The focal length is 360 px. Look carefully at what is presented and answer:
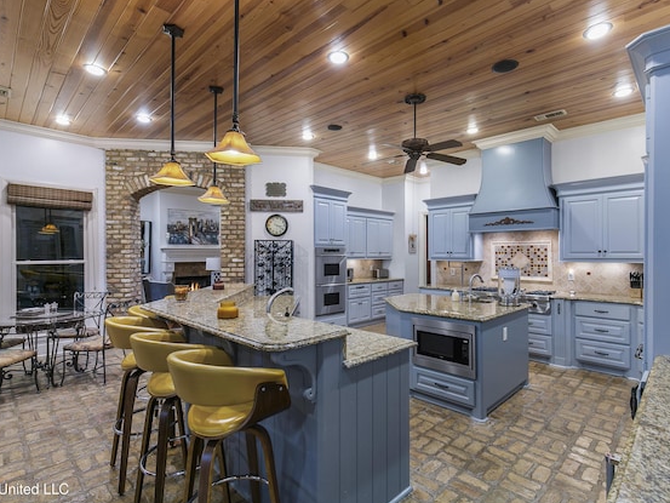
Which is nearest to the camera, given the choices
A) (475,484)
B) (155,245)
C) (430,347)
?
(475,484)

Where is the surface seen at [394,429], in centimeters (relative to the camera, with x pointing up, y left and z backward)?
(-102, -34, -207)

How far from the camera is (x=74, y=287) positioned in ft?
17.9

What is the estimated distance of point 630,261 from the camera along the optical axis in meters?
4.23

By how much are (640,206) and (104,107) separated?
6.36 m

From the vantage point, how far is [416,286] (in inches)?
302

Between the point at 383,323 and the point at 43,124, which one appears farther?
the point at 383,323

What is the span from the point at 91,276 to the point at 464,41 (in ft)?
18.5

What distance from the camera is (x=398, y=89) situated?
148 inches

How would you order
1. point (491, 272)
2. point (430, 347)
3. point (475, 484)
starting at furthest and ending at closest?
point (491, 272) > point (430, 347) > point (475, 484)

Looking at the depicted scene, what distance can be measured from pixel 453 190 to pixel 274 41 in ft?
14.0

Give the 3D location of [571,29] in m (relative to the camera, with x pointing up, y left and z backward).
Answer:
(1.66, -1.78, -2.66)

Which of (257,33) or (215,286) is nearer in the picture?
(257,33)

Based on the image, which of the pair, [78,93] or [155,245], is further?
[155,245]

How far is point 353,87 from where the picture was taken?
373 centimetres

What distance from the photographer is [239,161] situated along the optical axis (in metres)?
2.55

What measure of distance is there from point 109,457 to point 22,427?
1086mm

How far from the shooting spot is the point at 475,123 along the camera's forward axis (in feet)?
15.4

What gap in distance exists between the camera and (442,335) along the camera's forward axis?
3.32 metres

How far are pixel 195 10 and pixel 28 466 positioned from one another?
3326 mm

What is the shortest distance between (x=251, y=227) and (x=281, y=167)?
1085 mm

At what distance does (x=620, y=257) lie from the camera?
14.1ft

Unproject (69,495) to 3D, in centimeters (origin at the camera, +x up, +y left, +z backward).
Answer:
(-146, 159, -224)
